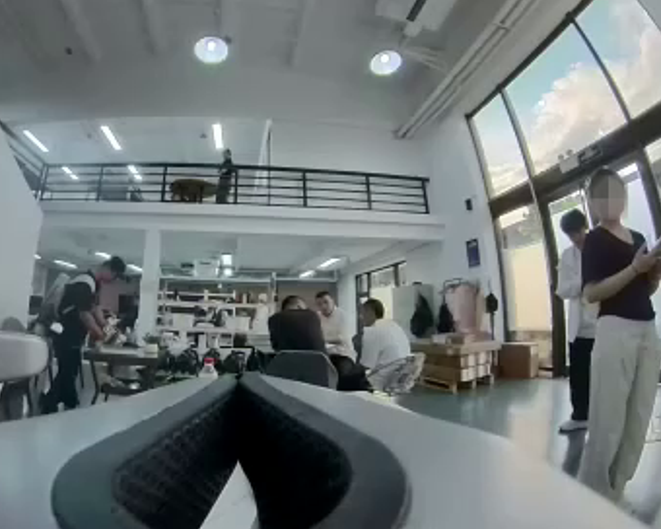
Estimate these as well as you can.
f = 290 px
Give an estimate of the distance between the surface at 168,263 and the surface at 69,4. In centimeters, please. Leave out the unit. 485.1
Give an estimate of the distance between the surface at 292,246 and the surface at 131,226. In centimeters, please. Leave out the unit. 297.4
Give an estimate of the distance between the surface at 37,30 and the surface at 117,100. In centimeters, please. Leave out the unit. 210.3
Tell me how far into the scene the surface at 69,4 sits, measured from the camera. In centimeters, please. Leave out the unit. 227.0
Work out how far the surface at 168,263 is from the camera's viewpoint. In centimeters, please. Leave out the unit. 468.6
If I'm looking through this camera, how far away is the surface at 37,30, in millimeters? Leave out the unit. 2424
